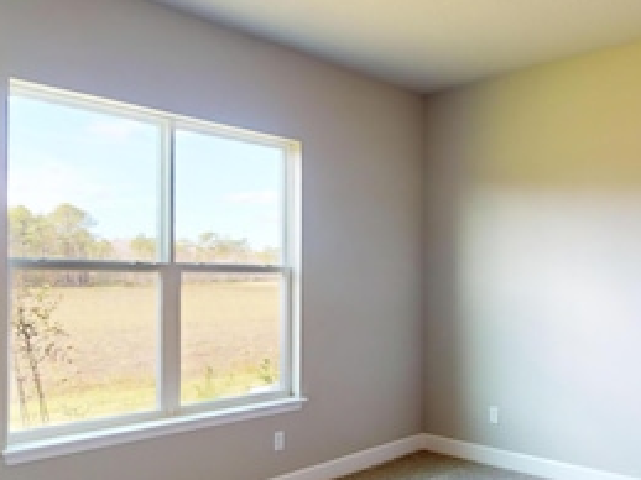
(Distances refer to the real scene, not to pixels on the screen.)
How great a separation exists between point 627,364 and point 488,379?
103 centimetres

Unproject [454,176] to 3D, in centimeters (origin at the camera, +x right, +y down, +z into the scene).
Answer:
(103, -47, 502)

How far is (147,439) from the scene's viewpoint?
3477 mm

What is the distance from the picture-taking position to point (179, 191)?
149 inches

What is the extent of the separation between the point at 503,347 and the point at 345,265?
4.16ft

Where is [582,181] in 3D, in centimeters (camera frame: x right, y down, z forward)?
(172, -37, 426)

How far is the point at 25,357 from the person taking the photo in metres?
3.18

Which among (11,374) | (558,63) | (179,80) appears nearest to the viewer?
(11,374)

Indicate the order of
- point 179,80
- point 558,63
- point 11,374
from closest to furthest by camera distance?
point 11,374 < point 179,80 < point 558,63

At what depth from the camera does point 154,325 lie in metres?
3.64

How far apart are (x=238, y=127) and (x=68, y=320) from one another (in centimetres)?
145

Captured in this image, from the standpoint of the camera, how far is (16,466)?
304cm

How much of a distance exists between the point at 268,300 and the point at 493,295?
1640 millimetres

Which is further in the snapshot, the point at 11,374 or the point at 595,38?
the point at 595,38

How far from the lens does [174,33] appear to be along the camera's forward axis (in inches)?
146

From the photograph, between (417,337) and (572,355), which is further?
(417,337)

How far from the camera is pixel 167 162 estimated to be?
3.72 m

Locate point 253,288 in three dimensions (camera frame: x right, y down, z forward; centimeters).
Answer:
(-39, 30, 415)

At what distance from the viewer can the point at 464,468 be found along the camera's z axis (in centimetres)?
454

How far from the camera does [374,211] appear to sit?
15.7ft

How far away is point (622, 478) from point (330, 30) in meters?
3.23

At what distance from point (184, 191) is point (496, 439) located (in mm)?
2745

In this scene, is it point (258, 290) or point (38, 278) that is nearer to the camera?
point (38, 278)
